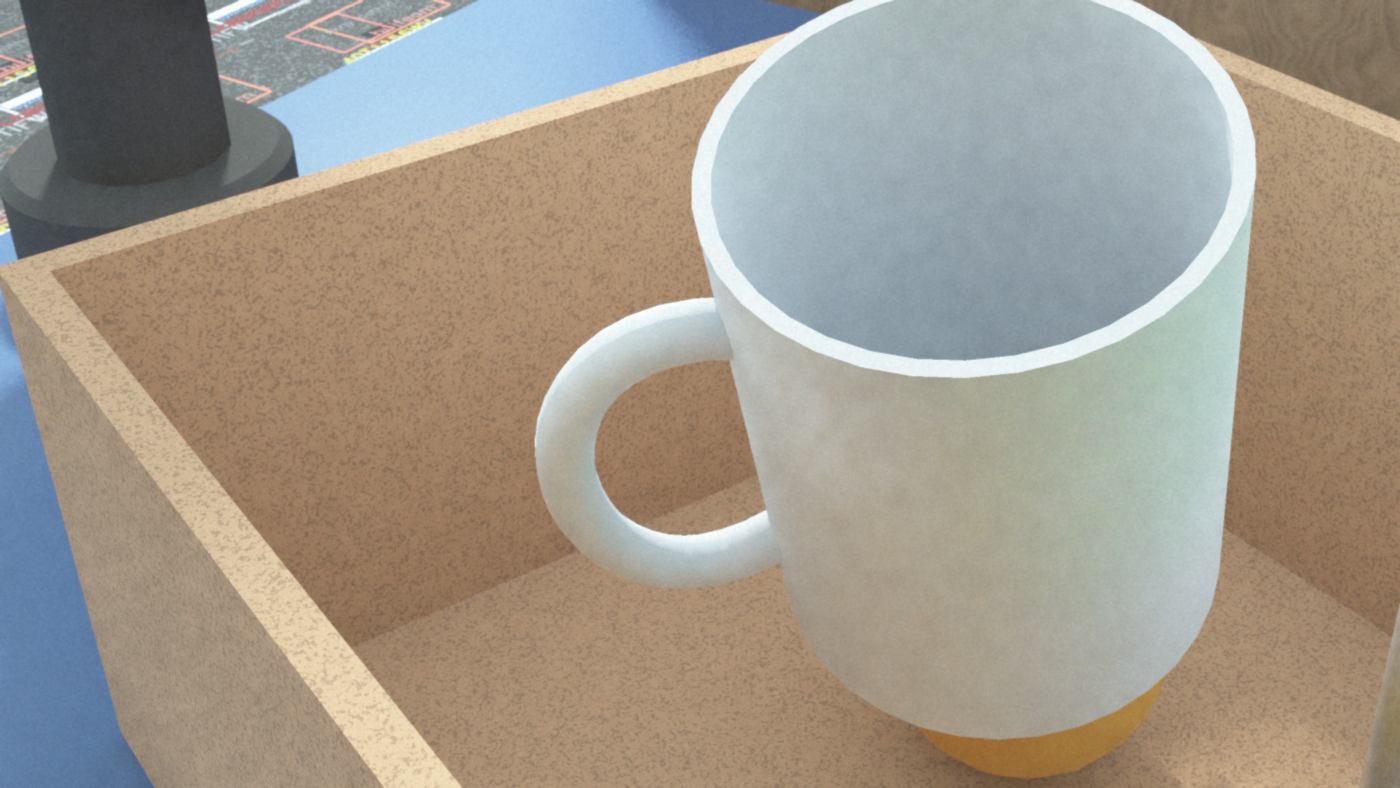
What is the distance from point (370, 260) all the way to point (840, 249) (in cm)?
10.7

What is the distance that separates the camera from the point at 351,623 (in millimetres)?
436

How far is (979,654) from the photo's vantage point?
0.32 metres

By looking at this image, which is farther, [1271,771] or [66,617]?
[66,617]

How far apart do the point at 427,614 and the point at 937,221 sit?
17.0cm

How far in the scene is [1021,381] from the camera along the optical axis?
0.26 metres

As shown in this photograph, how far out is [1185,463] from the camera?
11.60 inches

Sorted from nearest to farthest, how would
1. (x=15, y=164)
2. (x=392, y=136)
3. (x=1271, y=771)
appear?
(x=1271, y=771) → (x=15, y=164) → (x=392, y=136)

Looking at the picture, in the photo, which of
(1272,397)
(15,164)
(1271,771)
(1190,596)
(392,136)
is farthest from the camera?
(392,136)

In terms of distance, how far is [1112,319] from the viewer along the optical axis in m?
0.36

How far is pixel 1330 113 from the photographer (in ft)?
1.30

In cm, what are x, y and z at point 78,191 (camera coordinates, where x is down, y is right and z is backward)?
(-6.2, -19.1, -57.5)

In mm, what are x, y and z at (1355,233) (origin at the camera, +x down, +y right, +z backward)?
(-34, 141, -401)

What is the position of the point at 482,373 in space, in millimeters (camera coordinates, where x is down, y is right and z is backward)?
(-5, -50, -425)

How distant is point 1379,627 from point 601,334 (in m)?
0.23

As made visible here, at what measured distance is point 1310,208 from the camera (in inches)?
16.11

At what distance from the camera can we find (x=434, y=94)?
2.342 ft

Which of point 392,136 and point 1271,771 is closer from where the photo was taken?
point 1271,771

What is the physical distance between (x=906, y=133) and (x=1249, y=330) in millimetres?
142

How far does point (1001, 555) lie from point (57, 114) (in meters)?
0.39

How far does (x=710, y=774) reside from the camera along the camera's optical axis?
0.40m

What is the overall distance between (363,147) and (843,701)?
1.114 feet
